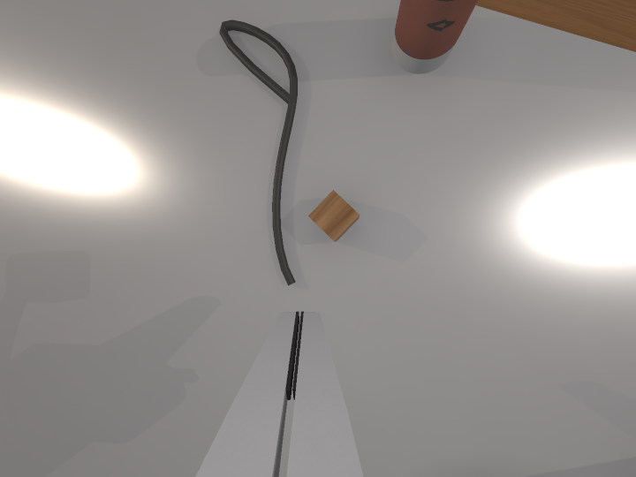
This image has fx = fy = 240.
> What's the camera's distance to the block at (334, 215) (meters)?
0.170 m.
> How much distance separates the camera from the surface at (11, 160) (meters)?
0.245 m.
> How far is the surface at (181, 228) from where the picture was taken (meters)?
0.216 m.
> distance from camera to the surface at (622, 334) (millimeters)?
166 mm.
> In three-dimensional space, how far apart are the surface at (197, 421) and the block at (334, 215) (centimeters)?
21.7 cm.
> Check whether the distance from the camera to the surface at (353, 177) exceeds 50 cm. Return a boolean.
False
